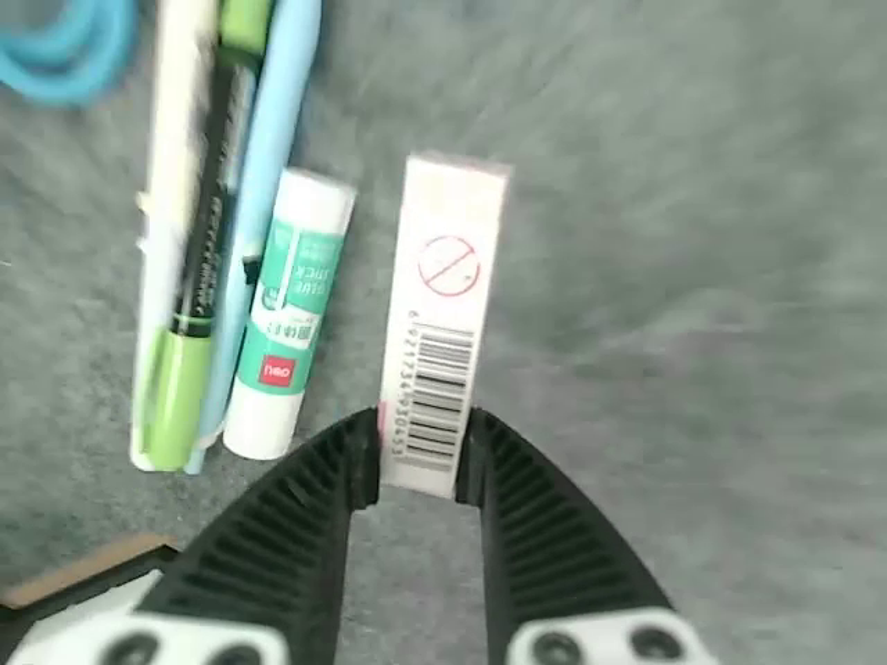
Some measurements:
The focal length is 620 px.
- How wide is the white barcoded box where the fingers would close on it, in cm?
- 1.8 cm
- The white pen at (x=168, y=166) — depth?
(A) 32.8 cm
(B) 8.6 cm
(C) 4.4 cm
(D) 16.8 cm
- (D) 16.8 cm
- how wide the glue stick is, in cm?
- 1.9 cm
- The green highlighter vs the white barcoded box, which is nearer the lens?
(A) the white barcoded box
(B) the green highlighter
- (A) the white barcoded box
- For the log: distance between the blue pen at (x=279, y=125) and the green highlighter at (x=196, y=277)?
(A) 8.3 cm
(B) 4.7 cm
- (B) 4.7 cm
